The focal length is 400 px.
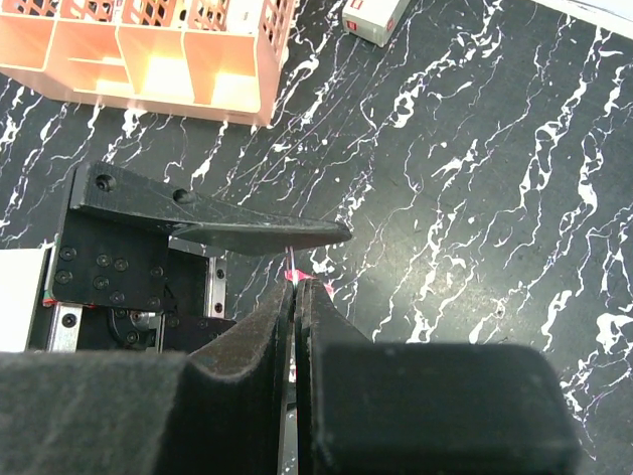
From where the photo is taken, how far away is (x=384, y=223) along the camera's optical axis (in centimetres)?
44.7

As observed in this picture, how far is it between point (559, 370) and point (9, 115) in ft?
2.33

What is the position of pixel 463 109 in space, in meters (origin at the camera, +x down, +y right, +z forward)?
(-0.145, 0.167, 0.447)

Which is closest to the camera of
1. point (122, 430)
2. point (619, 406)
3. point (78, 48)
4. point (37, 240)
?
point (122, 430)

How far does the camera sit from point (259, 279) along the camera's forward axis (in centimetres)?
46.4

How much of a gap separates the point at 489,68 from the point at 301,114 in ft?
0.73

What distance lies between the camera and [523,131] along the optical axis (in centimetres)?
43.3

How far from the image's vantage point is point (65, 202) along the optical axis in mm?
170

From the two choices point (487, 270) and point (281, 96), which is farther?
point (281, 96)

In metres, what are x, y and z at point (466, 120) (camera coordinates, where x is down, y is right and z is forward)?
(-0.132, 0.169, 0.445)

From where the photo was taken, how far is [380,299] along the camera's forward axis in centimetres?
43.8

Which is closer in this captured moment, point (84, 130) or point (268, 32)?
point (268, 32)

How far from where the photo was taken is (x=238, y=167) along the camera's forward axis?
1.591 ft

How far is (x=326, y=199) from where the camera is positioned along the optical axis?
1.514 feet

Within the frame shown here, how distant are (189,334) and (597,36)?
0.52 m

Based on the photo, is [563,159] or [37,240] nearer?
[563,159]

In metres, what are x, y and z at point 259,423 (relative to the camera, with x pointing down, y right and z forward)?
(0.030, -0.009, 0.064)

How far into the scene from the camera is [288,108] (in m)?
0.48

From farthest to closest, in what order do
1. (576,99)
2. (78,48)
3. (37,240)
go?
(37,240)
(78,48)
(576,99)

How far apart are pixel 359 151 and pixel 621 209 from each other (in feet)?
0.93

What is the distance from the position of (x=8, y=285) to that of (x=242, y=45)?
34.5cm

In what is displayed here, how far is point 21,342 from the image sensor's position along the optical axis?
0.525ft

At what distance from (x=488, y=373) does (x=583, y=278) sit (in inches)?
18.01
